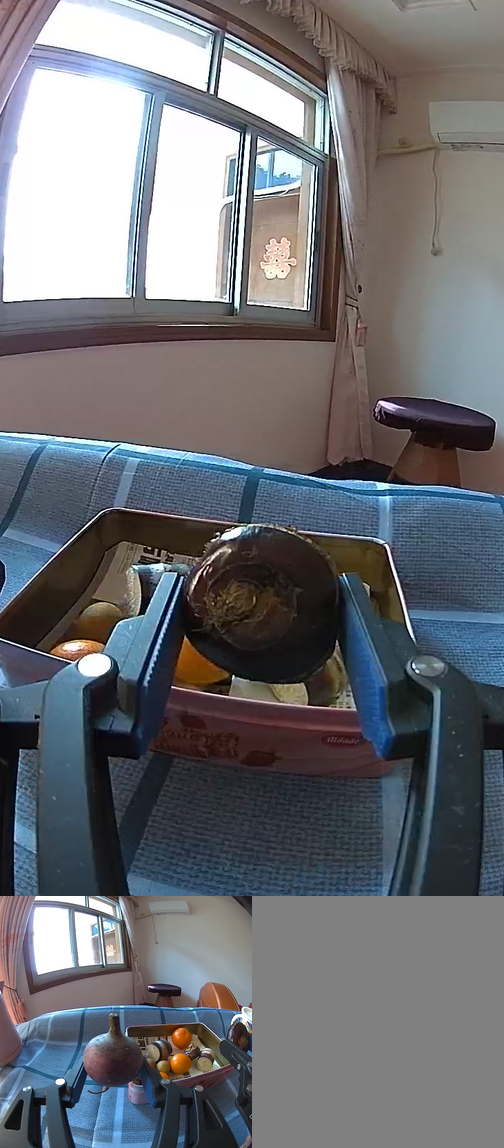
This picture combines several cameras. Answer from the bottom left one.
line length the pink-sided metal tin near (x=211, y=1035) to the tabletop near (x=58, y=1035): 38.6 cm
distance camera to the round reddish-purple beetroot near (x=113, y=1060): 8.1 cm
camera range to the tabletop near (x=58, y=1035): 28.0 cm
Euclidean the round reddish-purple beetroot near (x=113, y=1060)–the spot at pixel (x=166, y=964): 250.3 cm
the spot at pixel (x=180, y=955) distance from lens: 189.8 cm
the pink-sided metal tin near (x=211, y=1035) distance to camera: 22.3 cm
